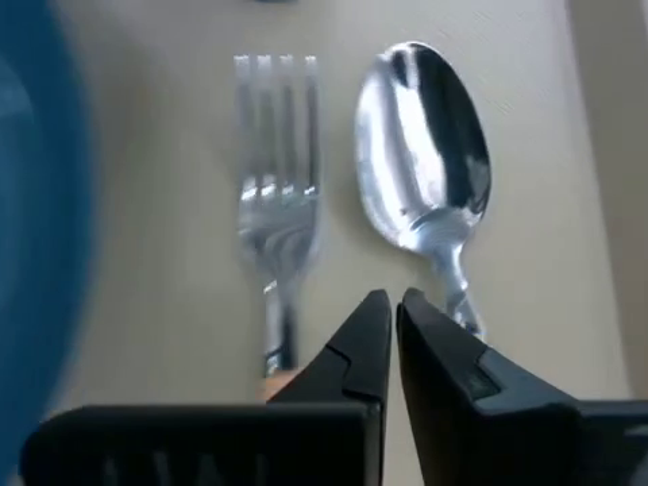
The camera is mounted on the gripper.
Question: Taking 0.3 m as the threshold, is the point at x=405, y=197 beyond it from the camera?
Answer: nope

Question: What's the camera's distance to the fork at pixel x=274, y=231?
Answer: ~0.134 m

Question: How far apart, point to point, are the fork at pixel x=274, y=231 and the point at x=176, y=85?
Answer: ~0.064 m

